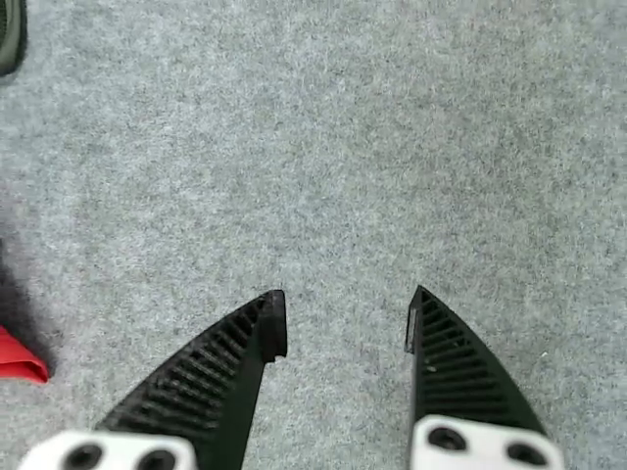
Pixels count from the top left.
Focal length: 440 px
What distance is the red shirt @ column 15, row 365 from the camera at?

9 inches.

What distance is the surface at column 237, row 267 from the camera at?

10 inches.

What distance is the surface at column 596, row 128 from the camera at?

10 inches.

What distance is the surface at column 217, row 79 from the camera at?

10 inches.

What distance is the surface at column 414, row 252 from the camera at?

10 inches.

